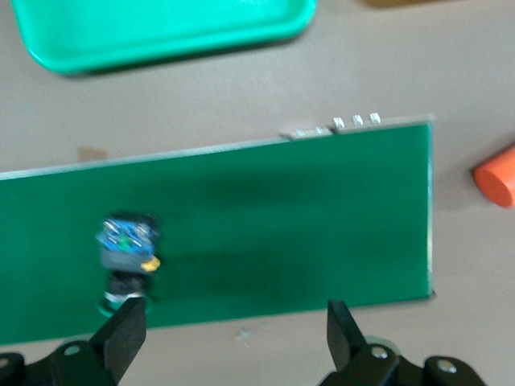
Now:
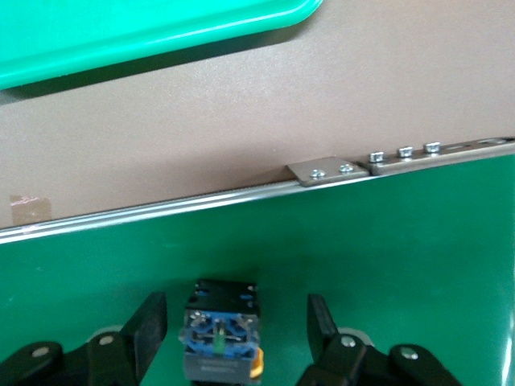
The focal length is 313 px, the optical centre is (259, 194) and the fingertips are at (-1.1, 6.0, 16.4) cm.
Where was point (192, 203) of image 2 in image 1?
[208, 150]
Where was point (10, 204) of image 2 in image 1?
[77, 153]
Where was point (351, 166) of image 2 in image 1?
[322, 128]
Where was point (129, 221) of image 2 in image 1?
[163, 159]
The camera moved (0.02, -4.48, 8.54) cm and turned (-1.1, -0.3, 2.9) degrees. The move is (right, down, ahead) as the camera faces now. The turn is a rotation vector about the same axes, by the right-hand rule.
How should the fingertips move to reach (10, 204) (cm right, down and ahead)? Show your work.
In image 1: (77, 153)
Lens distortion: small
With the camera's turn undone = (77, 153) rotated by (1.1, 0.3, -2.9) degrees = (77, 156)
Parallax in x = 77 - 10 = 67 px
Pixels from centre = 77 - 259 = -182 px
Depth = (focal length · move right - pixels from centre · move ahead) / parallax = (313 · 0.02 - (-182) · 8.54) / 67 = (6.26 - (-1554.28)) / 67 = 1560.54 / 67 = 23.3 cm
Right of the camera ≈ -18.8 cm
Down from the camera ≈ 0.8 cm
Offset = (right, down, depth) - fingertips = (-18.8, 0.8, 23.3) - (-1.1, 6.0, 16.4) = (-17.7, -5.2, 6.9) cm
Is that point where the fingertips would close? no
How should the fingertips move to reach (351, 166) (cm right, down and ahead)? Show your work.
In image 1: (322, 128)
Lens distortion: small
With the camera's turn undone = (322, 128) rotated by (1.1, 0.3, -2.9) degrees = (320, 118)
Parallax in y = 118 - 166 = -48 px
Pixels from centre = 118 - 194 = -76 px
Depth = (focal length · move down - pixels from centre · move ahead) / parallax = (313 · (-4.48) - (-76) · 8.54) / (-48) = (-1402.24 - (-649.04)) / (-48) = -753.2 / (-48) = 15.7 cm
Right of the camera = (x - centre x) · depth / focal length = (351 - 259) · 15.7 / 313 = 4.6 cm
Down from the camera = (y - centre y) · depth / focal length = (166 - 194) · 15.7 / 313 = -1.4 cm
Offset = (right, down, depth) - fingertips = (4.6, -1.4, 15.7) - (-1.1, 6.0, 16.4) = (5.7, -7.4, -0.7) cm
Is that point where the fingertips would close? no
